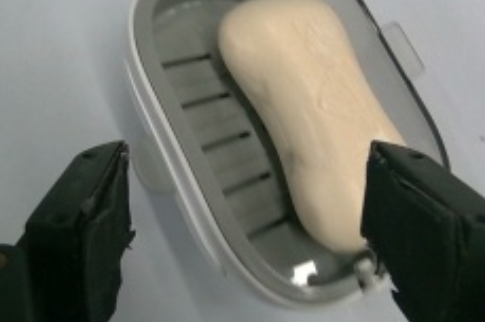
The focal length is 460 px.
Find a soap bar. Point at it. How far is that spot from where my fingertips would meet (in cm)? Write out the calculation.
Where the fingertips would meet: at (245, 176), depth ≈ 11.2 cm
Soap bar: at (289, 58), depth ≈ 18.3 cm
Forward = object depth - fingertip depth = 18.3 - 11.2 = 7.1 cm
Right of the fingertips ≈ 2.3 cm
Down from the fingertips ≈ -4.3 cm
Total distance = sqrt(forward^2 + right^2 + down^2) = sqrt(7.1^2 + 2.3^2 + (-4.3)^2) = 8.6 cm
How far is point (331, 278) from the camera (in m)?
0.179
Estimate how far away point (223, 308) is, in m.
0.189
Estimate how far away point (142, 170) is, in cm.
19.9
